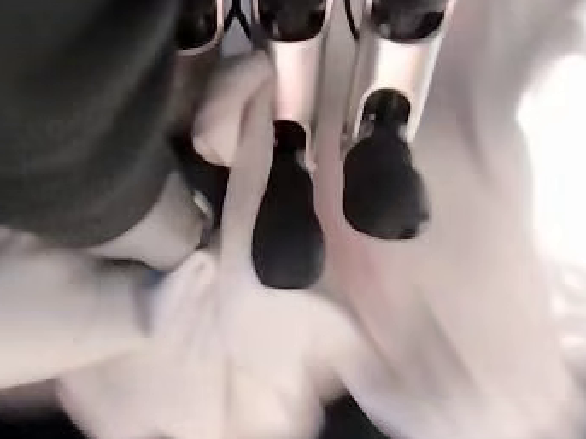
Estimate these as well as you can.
### Checking: how far is point (448, 349) from my camera right now, in centimeters? A rough figure will do. Spell it out.
Fifteen centimetres

### What's the camera's distance to point (556, 36), in centimeters? A rough figure will do. Spell it out.
Fifteen centimetres

### depth of point (5, 214)
[centimeters] A rough figure will do. Spell it out.
Seven centimetres

### Could you estimate how far point (234, 272) is from the camera, in centimeters? A rough figure will do. Spell it out.
Twelve centimetres

### Give me the depth of point (503, 403). [centimeters] A rough figure will do. Spell it out.
Fifteen centimetres

### Distance of point (388, 195) relative to point (503, 403), in centimeters? A rough figure will do. Spell it out.
Seven centimetres

